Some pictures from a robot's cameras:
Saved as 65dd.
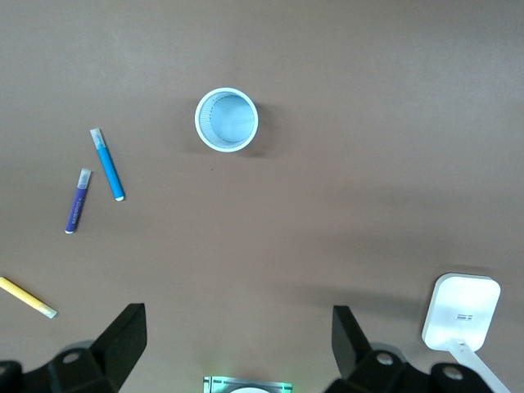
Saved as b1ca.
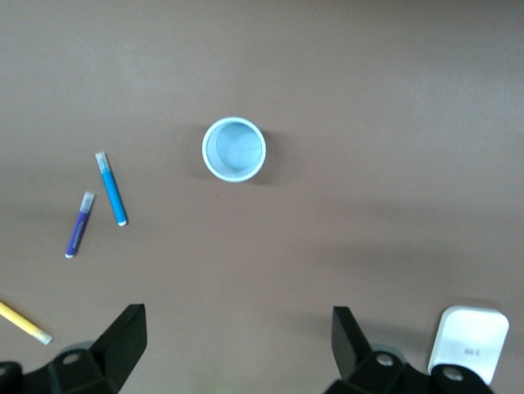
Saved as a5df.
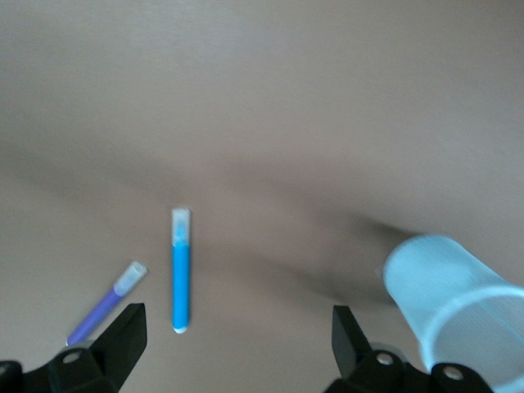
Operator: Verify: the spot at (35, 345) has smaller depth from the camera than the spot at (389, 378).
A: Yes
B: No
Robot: B
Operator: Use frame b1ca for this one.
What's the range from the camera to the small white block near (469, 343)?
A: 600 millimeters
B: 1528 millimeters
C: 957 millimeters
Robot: A
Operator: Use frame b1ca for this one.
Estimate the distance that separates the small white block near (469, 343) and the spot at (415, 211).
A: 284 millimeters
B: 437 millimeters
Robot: A
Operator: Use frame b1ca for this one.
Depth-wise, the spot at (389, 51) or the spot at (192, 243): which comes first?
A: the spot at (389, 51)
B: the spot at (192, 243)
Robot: A
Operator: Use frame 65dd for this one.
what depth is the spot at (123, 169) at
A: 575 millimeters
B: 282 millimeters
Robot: A
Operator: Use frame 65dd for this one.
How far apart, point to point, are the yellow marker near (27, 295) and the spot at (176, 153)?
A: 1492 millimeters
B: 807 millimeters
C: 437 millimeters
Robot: C
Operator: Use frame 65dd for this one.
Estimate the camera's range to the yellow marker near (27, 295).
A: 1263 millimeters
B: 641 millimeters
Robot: B
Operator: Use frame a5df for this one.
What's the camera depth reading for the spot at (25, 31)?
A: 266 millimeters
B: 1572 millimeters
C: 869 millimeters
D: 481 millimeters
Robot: A
